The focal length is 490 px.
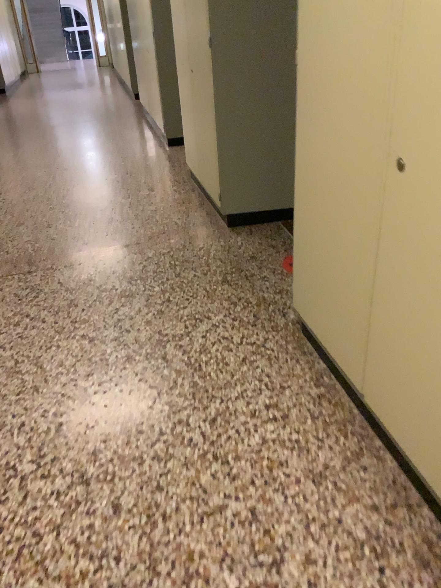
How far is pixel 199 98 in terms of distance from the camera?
11.2 ft

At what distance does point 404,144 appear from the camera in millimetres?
1160

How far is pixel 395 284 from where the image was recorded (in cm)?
130

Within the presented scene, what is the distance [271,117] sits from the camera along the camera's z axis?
120 inches

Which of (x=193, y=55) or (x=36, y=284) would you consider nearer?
(x=36, y=284)

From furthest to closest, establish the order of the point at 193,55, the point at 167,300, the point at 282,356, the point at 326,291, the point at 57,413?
the point at 193,55
the point at 167,300
the point at 282,356
the point at 57,413
the point at 326,291

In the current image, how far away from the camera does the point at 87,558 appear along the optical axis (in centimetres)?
139

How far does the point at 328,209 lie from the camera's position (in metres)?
1.65

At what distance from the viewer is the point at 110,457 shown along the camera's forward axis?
5.57 ft

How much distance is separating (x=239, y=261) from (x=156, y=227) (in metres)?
0.85

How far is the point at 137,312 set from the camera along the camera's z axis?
2.52 m

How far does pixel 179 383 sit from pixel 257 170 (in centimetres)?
171

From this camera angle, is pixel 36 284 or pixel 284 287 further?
pixel 36 284

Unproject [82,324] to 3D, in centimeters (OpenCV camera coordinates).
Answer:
(-69, 18, 246)

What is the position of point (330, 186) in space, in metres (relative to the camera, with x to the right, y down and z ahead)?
(0.37, -0.33, 1.60)

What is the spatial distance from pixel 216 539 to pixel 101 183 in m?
3.66

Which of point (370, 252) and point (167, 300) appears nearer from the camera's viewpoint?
point (370, 252)

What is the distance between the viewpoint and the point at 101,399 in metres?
1.96

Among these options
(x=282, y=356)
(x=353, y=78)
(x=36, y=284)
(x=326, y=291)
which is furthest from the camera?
(x=36, y=284)

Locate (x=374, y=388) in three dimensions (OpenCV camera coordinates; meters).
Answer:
(0.49, 0.32, 1.55)

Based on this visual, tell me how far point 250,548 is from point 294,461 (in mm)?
336

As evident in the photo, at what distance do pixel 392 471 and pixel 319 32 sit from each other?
1.39 metres

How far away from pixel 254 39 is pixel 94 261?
165 cm
